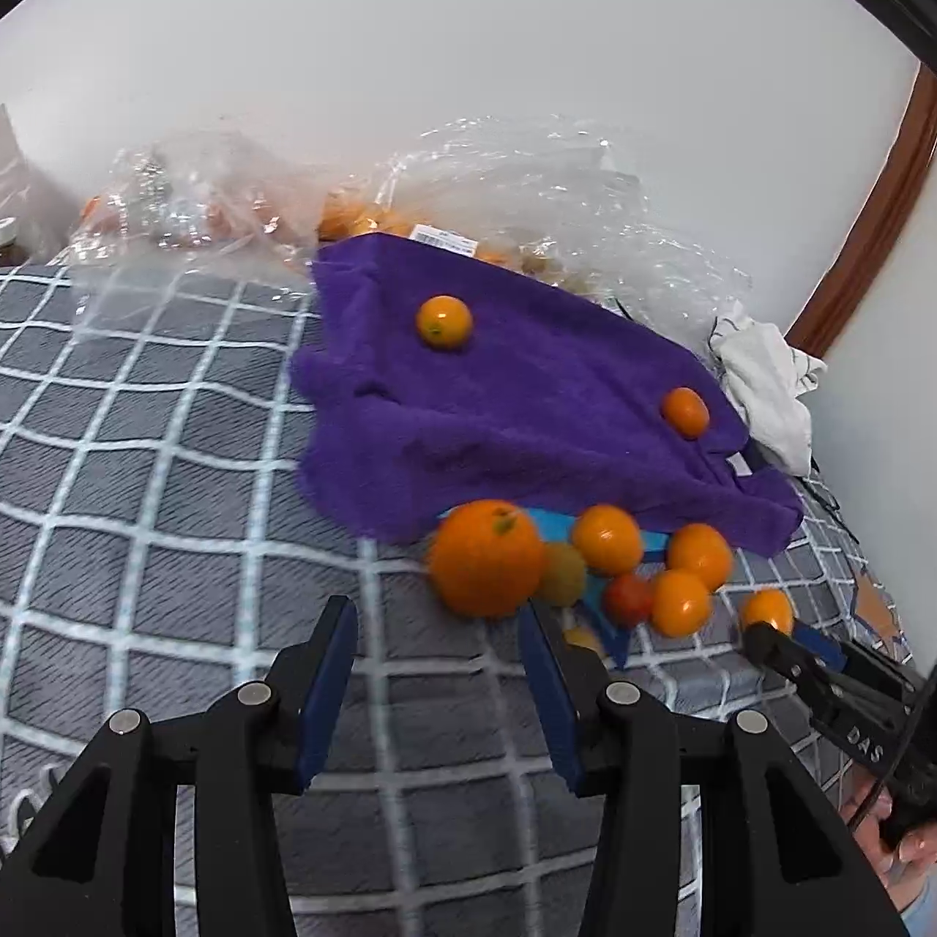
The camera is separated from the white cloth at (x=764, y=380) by 38.1 cm.
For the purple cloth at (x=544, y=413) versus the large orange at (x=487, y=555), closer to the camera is the large orange.
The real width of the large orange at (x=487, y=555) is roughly 4.1 cm.
